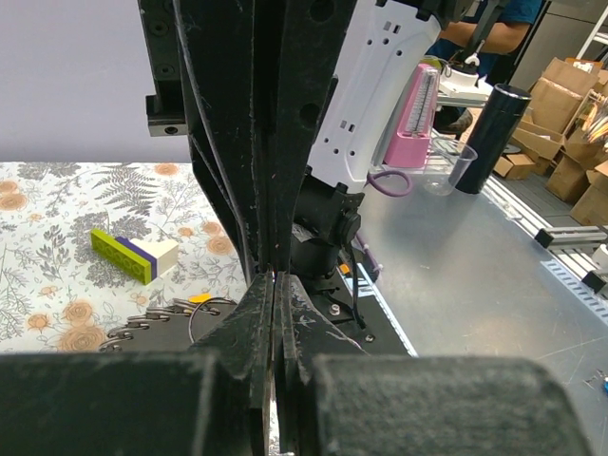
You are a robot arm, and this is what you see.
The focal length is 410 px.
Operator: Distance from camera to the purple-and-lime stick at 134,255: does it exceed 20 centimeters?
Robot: yes
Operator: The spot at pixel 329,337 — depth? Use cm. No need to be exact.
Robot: 9 centimeters
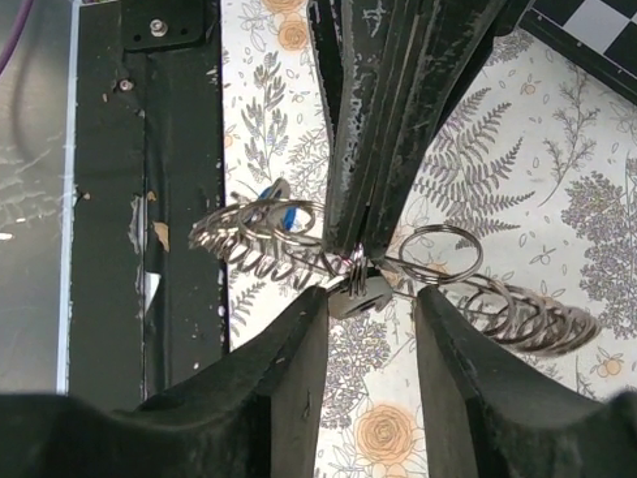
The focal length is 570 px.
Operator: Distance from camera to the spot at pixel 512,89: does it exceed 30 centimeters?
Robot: yes
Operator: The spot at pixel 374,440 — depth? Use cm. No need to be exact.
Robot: 39 centimeters
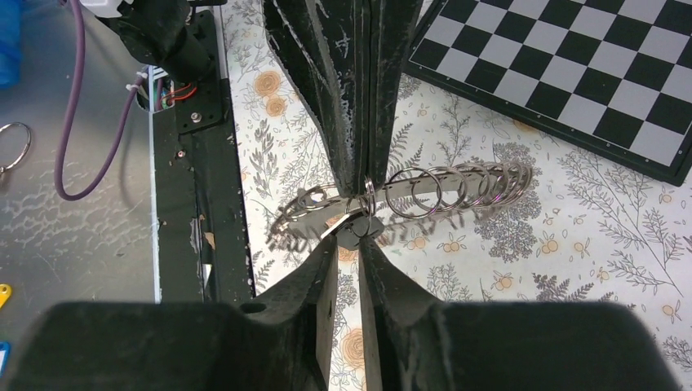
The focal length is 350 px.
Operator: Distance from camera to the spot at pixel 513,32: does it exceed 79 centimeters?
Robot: no
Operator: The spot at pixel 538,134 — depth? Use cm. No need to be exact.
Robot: 39 centimeters
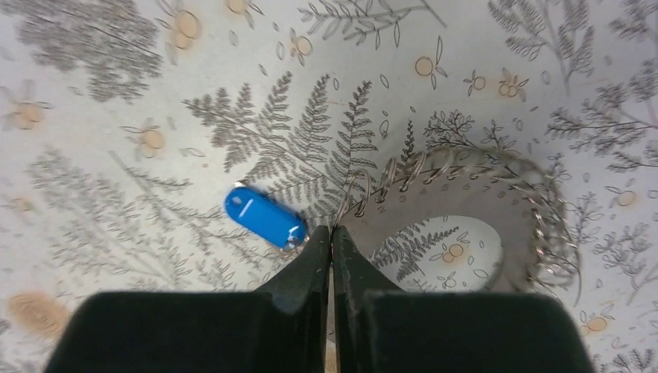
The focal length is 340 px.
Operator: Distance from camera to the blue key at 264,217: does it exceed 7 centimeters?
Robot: yes
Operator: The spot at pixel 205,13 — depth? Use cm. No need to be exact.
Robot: 15 centimeters
